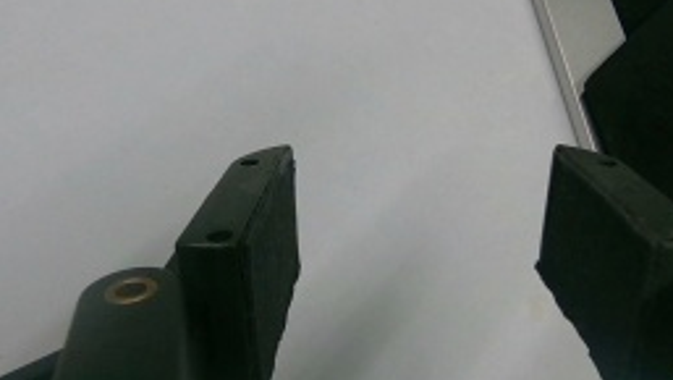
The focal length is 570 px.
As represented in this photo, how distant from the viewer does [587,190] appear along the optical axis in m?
0.091

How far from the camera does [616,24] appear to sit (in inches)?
8.28

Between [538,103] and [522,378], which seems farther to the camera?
[538,103]

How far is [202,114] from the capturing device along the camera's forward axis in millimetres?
167

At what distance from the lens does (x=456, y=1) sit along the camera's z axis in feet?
0.670

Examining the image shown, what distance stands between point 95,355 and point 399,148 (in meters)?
0.120

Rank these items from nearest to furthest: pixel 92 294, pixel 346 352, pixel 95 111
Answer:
1. pixel 92 294
2. pixel 346 352
3. pixel 95 111

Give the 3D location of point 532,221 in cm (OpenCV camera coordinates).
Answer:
(5.9, 0.9, 16.6)

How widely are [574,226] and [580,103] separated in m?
0.110

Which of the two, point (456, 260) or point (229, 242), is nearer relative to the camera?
point (229, 242)

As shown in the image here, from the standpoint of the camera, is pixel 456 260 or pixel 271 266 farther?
pixel 456 260

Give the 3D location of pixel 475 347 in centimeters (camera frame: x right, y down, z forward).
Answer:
(3.7, 4.2, 14.6)

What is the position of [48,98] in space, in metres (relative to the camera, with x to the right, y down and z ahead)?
(-0.077, -0.025, 0.162)

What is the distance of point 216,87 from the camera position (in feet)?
0.563

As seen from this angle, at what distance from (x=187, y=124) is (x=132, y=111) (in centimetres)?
1.5

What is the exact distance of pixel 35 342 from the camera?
0.432ft

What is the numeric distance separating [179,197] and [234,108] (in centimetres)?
3.2

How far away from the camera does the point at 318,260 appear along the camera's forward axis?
15.1 centimetres

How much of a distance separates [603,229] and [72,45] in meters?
0.152

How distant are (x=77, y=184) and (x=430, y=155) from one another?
9.7 centimetres

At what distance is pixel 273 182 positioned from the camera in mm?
98

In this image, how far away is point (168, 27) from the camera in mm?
179

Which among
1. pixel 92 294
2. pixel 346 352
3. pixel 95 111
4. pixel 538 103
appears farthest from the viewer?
pixel 538 103
